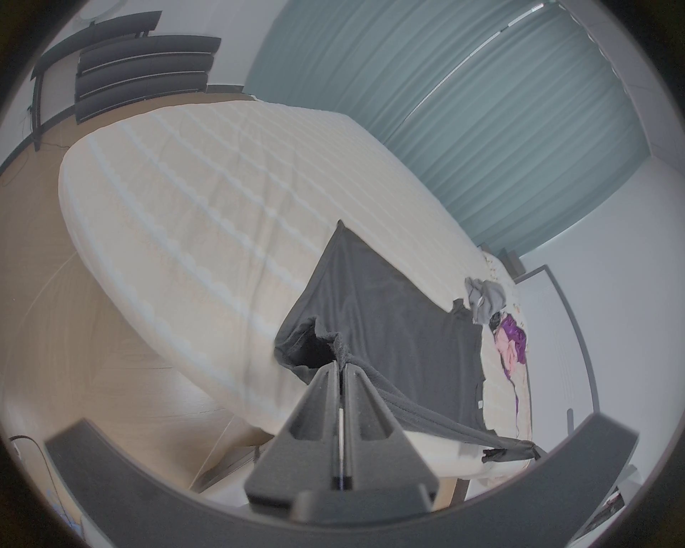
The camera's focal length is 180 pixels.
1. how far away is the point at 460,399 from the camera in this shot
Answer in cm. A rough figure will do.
34 cm
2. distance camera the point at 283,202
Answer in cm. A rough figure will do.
31 cm
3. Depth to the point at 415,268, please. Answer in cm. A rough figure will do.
47 cm
